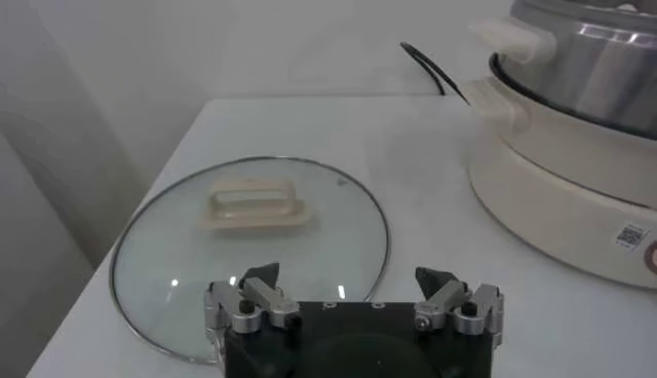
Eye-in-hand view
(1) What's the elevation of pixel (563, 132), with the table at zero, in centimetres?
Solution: Roughly 13.1 centimeters
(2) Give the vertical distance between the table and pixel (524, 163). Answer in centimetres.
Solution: Roughly 8.5 centimeters
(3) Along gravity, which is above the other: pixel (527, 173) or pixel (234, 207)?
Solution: Pixel (527, 173)
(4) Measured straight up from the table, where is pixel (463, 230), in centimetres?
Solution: Roughly 0.0 centimeters
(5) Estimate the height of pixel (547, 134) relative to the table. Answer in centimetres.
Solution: Roughly 12.2 centimeters
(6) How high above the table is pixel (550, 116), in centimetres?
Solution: Roughly 13.9 centimeters
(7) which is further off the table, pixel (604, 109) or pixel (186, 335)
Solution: Pixel (604, 109)
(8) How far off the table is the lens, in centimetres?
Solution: Roughly 26.7 centimeters
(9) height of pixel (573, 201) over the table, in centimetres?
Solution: Roughly 7.5 centimeters
